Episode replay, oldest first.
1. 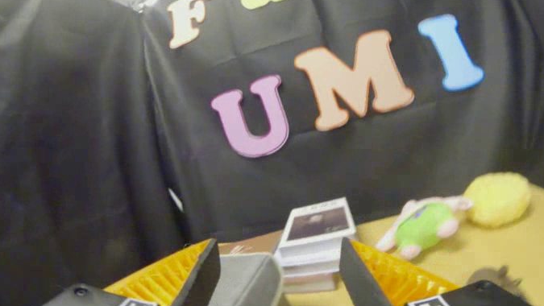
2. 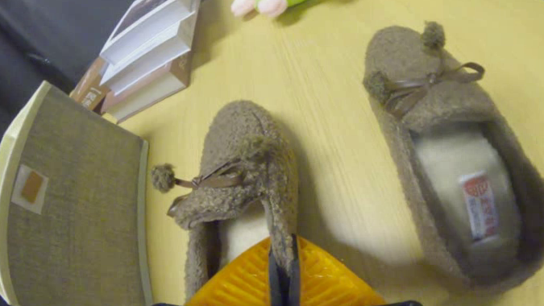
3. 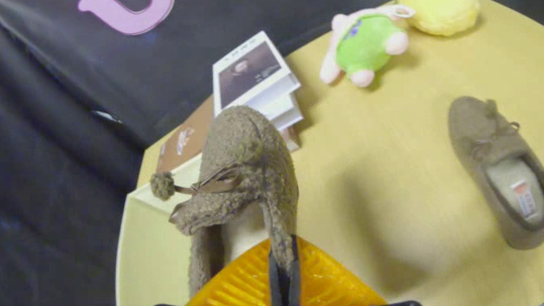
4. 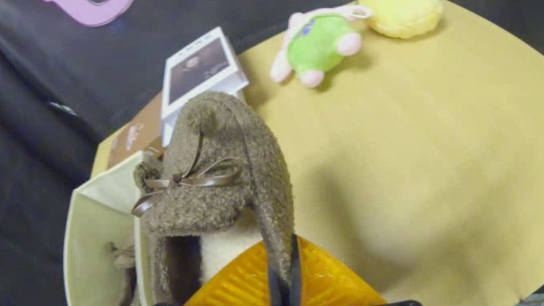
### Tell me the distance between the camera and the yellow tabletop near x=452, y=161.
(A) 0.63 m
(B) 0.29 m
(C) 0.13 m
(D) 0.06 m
(B) 0.29 m

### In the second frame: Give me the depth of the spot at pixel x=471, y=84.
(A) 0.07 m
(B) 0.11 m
(B) 0.11 m

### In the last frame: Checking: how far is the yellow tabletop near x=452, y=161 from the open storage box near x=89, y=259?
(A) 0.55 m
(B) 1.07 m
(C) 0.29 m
(A) 0.55 m

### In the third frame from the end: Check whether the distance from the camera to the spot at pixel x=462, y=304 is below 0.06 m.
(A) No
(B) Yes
(A) No

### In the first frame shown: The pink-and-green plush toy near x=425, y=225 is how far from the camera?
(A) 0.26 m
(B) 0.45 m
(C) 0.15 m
(B) 0.45 m

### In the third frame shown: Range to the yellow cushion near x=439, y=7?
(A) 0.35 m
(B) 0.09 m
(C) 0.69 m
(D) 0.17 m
(A) 0.35 m

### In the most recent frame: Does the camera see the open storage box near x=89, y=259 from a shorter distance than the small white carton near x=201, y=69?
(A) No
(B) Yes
(B) Yes

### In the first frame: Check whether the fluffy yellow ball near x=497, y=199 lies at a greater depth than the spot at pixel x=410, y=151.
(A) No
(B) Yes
(A) No

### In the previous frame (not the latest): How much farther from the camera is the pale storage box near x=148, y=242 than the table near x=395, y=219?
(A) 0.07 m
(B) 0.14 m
(A) 0.07 m

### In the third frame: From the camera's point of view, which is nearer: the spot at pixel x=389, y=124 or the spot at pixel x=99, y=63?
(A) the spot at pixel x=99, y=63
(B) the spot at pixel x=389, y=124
(B) the spot at pixel x=389, y=124

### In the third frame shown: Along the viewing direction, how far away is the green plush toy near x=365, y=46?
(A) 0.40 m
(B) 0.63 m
(A) 0.40 m

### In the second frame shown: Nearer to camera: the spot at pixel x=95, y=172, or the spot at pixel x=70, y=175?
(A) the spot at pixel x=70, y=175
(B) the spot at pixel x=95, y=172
(A) the spot at pixel x=70, y=175

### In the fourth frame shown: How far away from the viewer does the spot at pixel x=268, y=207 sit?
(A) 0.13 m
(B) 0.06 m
(A) 0.13 m

